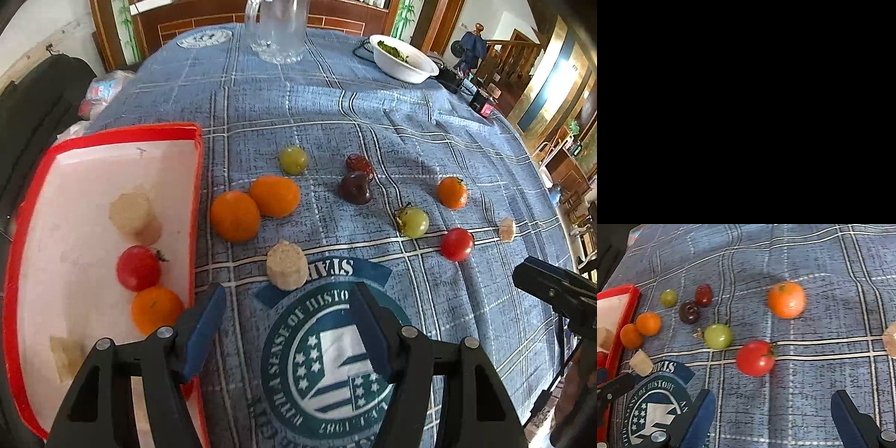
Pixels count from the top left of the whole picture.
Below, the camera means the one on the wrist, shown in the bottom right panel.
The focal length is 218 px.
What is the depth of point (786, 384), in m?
0.180
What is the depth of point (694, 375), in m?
0.216
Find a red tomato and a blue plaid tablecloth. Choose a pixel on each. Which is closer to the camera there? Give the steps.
Red tomato: at (755, 357), depth: about 17.5 cm
Blue plaid tablecloth: at (872, 269), depth: about 20.4 cm
Comparison: 17.5 < 20.4
Closer to the camera: red tomato
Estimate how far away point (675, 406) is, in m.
0.205
